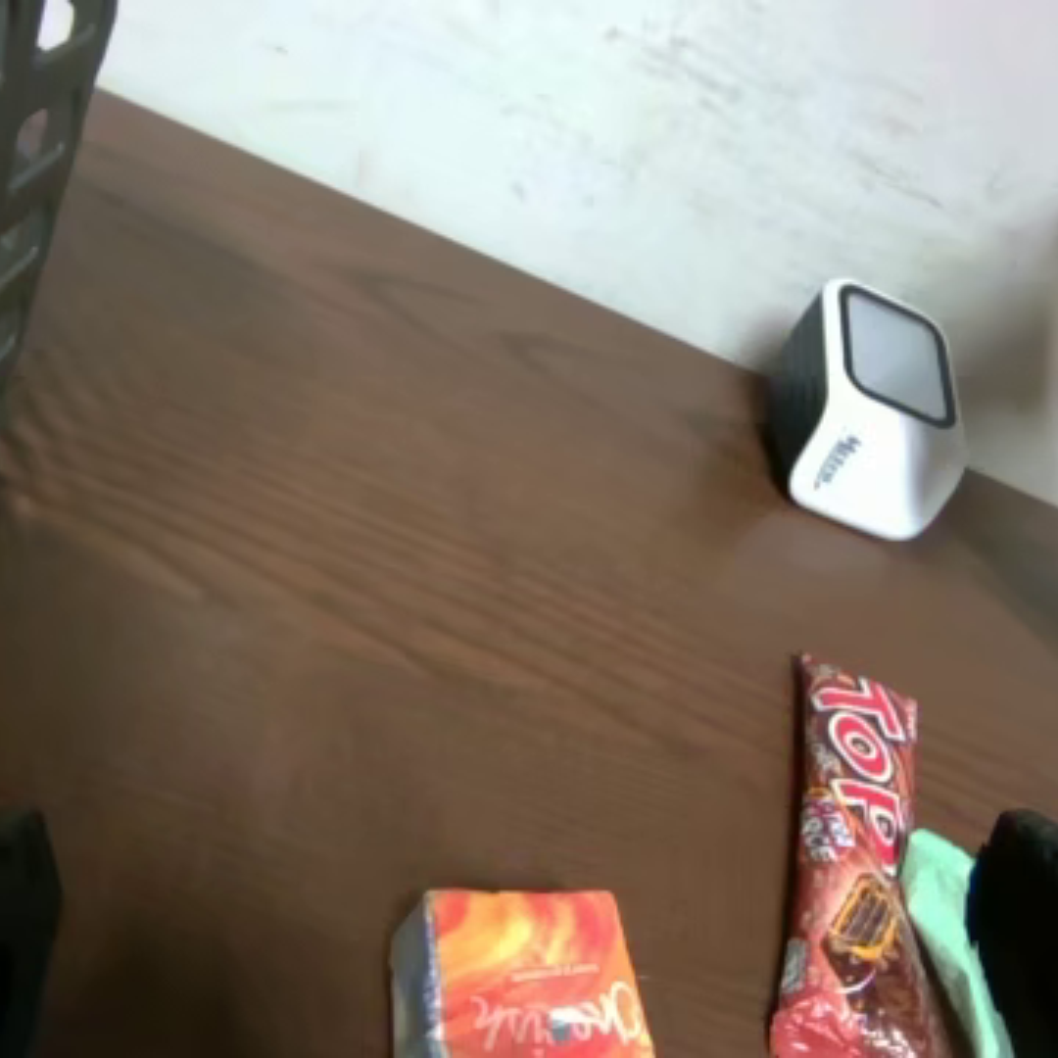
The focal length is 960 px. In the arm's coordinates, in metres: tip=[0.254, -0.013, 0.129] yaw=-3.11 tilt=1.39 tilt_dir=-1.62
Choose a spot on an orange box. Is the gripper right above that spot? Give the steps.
Orange box: pixel (524, 974)
Going straight down, the gripper lands: below the image
Offset right in the image ≈ 0.058 m
Offset up in the image ≈ 0.055 m
Image right, in the arm's axes = (cos(yaw), sin(yaw)) = (cos(-3.11), sin(-3.11)) = (-1.000, -0.032)
Image up, in the arm's axes = (-sin(yaw), cos(yaw)) = (0.032, -1.000)
Move = offset right × image right + offset up × image up = 0.058 × (-1.000, -0.032) + 0.055 × (0.032, -1.000) = (-0.056, -0.057) m
New position = tip + move = (0.254, -0.013) + (-0.056, -0.057) = (0.198, -0.070) m
Distance to move = √((-0.056)² + (-0.057)²) = 0.080 m
Lined up (within 0.02 m)? 0.080 ≥ 0.02, so no
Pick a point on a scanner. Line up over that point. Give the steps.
Scanner: pixel (874, 412)
Going straight down, the gripper lands: below the image
Offset right in the image ≈ 0.230 m
Offset up in the image ≈ 0.355 m
Image right, in the arm's axes = (cos(yaw), sin(yaw)) = (cos(-3.11), sin(-3.11)) = (-1.000, -0.032)
Image up, in the arm's axes = (-sin(yaw), cos(yaw)) = (0.032, -1.000)
Move = offset right × image right + offset up × image up = 0.230 × (-1.000, -0.032) + 0.355 × (0.032, -1.000) = (-0.219, -0.362) m
New position = tip + move = (0.254, -0.013) + (-0.219, -0.362) = (0.035, -0.375) m
Distance to move = √((-0.219)² + (-0.362)²) = 0.423 m
Lined up to begin with (within 0.02 m)? 0.423 ≥ 0.02, so no
